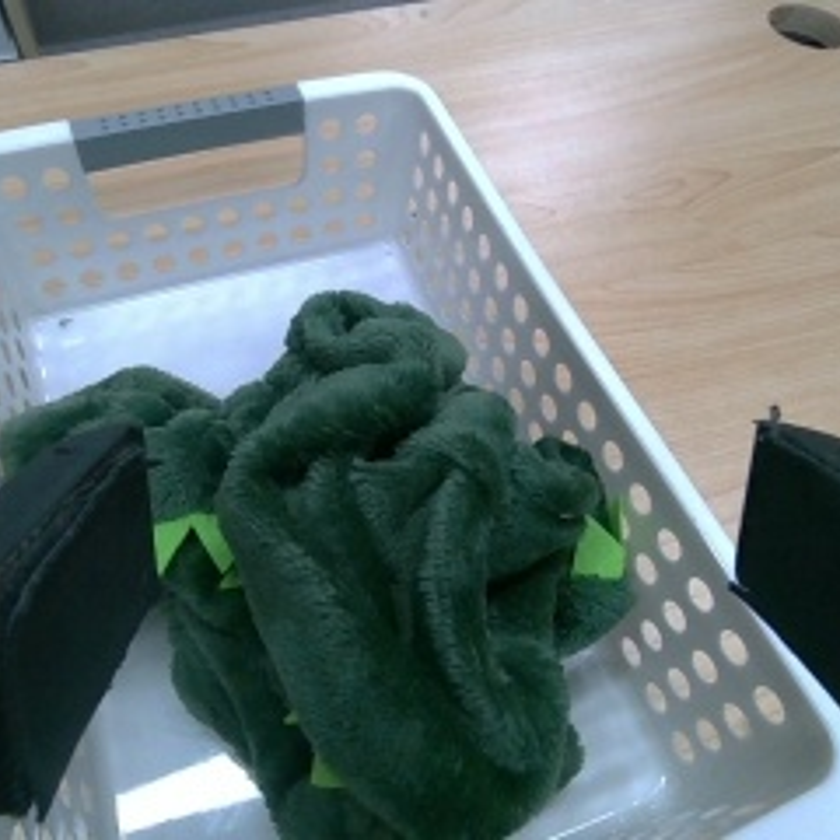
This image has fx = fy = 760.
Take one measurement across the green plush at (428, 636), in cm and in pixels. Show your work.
Actual size: about 12.6 cm
Endpoints: (241, 390), (551, 797)
Size in pixels = sqrt((551 - 241)^2 + (797 - 390)^2) = 512 px
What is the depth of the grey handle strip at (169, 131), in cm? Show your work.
Actual size: about 7.7 cm
Endpoints: (79, 147), (303, 108)
Size in pixels = sqrt((303 - 79)^2 + (147 - 108)^2) = 227 px
Distance from the camera = focal length * actual size / size in pixels = 760 * 7.7 / 227 = 25.8 cm
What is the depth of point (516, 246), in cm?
23.0
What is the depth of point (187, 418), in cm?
20.7
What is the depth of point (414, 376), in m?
0.172
